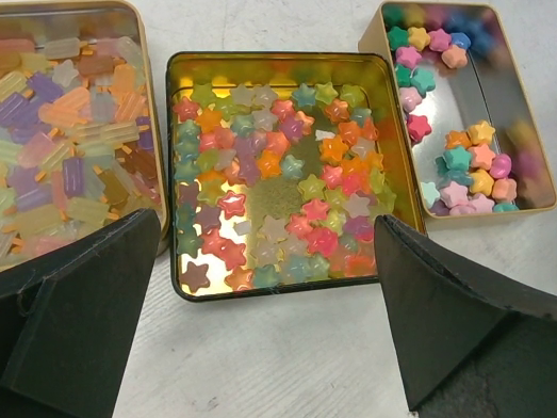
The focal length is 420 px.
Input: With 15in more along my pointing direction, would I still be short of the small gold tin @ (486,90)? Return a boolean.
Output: False
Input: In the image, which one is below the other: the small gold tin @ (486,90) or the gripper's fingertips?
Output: The gripper's fingertips.
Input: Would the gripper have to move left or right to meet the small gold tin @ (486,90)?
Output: Right.
